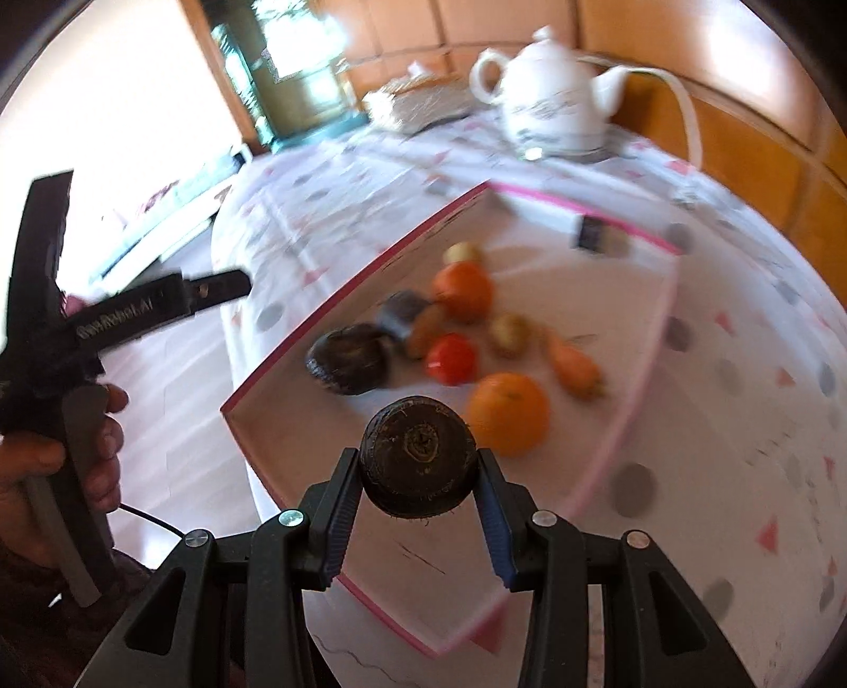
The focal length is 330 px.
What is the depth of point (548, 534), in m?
0.067
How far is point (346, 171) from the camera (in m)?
0.434
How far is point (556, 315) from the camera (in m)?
0.202
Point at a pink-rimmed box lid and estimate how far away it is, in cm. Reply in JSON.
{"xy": [301, 333], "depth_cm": 20.6}
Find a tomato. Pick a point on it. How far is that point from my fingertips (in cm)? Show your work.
Where the fingertips would meet: at (419, 459), depth ~ 12.9 cm
Tomato: at (451, 357), depth ~ 17.4 cm
Forward = object depth - fingertip depth = 17.4 - 12.9 = 4.5 cm
Right of the fingertips ~ 1.8 cm
Down from the fingertips ~ -4.3 cm
Straight-line distance = sqrt(forward**2 + right**2 + down**2) = sqrt(4.5**2 + 1.8**2 + (-4.3)**2) = 6.5 cm
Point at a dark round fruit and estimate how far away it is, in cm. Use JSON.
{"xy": [418, 458], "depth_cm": 10.5}
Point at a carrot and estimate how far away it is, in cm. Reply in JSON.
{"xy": [574, 365], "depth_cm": 16.1}
